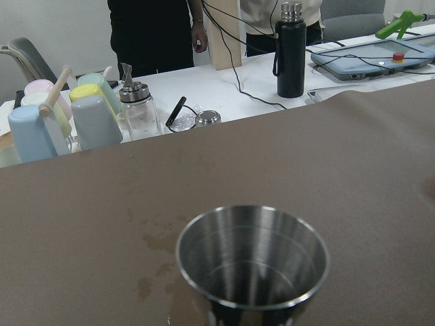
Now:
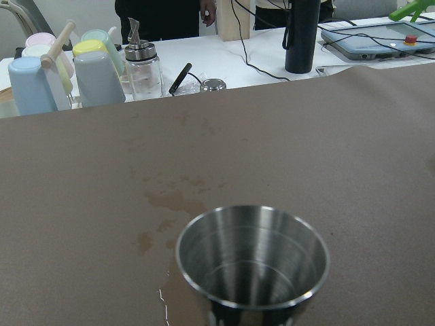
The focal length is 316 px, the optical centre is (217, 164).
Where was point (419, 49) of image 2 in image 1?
[407, 65]
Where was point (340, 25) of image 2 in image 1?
[329, 46]
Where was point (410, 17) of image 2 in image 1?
[397, 34]
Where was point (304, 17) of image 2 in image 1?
[291, 45]
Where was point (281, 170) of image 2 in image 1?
[276, 204]
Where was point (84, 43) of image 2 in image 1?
[80, 87]
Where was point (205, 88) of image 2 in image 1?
[200, 120]
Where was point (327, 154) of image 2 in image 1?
[320, 184]
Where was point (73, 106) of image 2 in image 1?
[72, 148]
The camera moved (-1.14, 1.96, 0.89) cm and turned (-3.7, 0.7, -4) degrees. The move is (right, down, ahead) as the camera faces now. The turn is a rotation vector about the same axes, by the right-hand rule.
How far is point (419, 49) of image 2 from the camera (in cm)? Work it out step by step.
Same point in image 1: (407, 65)
Lens distortion: small
Without the rotation = (407, 65) rotated by (3.7, -0.7, 4) degrees = (413, 57)
Shift in y = 57 − 49 = 8 px, too small to triangulate
Estimated depth ≈ 86.1 cm
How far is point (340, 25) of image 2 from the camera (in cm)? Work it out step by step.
Same point in image 1: (329, 46)
Lens distortion: small
Without the rotation = (329, 46) rotated by (3.7, -0.7, 4) degrees = (336, 31)
Shift in y = 31 − 25 = 6 px, too small to triangulate
Estimated depth ≈ 113.9 cm
